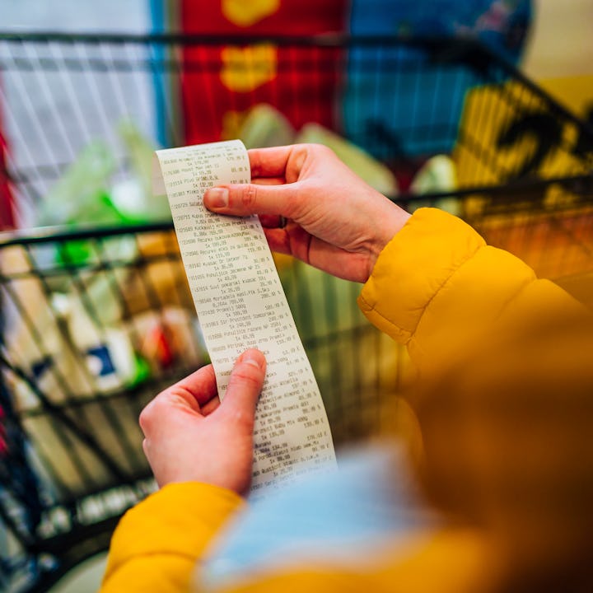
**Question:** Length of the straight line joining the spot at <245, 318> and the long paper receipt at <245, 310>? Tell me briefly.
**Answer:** Going straight from the spot at <245, 318> to the long paper receipt at <245, 310> covers 0.7 cm.

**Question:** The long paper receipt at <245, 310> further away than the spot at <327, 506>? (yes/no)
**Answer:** yes

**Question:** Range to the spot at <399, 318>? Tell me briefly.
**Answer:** Seen from the camera, the spot at <399, 318> lies at a depth of 61.0 cm.

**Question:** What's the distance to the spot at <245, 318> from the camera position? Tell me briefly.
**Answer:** Relative to the camera, the spot at <245, 318> sits at a depth of 59.0 cm.

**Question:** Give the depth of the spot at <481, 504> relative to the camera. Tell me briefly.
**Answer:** From where the picture was taken, the spot at <481, 504> is about 36.6 cm away.

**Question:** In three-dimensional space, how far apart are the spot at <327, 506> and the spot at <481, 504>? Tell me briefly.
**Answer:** The spot at <481, 504> lies at a distance from the spot at <327, 506> of about 8.7 cm.

